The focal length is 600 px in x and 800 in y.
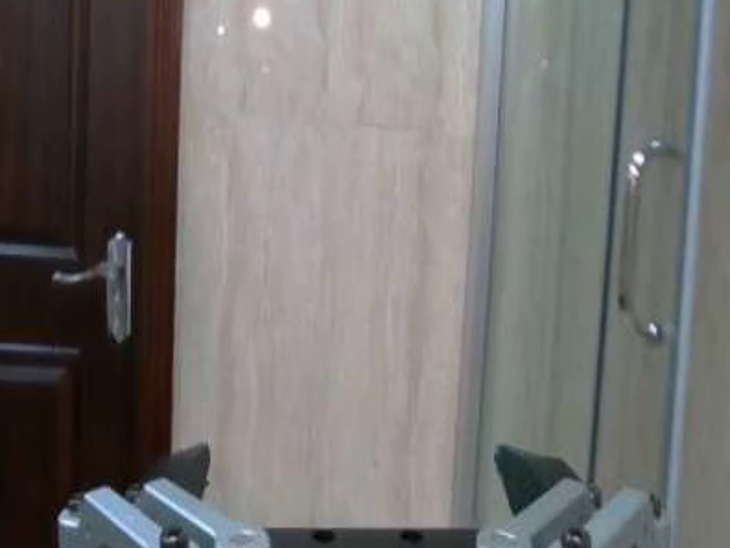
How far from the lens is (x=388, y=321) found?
1.000 m

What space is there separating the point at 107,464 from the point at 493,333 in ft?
2.259

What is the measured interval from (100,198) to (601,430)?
0.816 m

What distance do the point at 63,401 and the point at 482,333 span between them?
28.44 inches

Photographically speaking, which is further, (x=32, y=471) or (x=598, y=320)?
(x=32, y=471)

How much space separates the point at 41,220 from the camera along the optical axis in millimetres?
990

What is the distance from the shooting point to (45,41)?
971 millimetres

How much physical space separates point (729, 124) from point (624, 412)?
2.081ft

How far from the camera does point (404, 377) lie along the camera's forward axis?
101.0 centimetres

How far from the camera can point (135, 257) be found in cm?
92.6

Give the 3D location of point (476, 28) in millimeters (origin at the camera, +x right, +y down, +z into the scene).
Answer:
(180, -300, 990)

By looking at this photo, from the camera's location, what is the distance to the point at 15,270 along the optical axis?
3.245 ft

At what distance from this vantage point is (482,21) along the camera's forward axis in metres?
0.990

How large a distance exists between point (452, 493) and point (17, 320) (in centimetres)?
77.5

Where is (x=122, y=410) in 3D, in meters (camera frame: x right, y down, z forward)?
(-0.427, 0.180, 1.032)

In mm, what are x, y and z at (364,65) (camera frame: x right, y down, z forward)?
(-2, -251, 966)

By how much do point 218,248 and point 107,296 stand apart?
0.224 meters

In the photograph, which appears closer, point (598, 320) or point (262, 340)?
point (598, 320)

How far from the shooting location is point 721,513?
112.3 centimetres

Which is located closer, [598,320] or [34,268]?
[598,320]

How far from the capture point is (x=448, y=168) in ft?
3.278
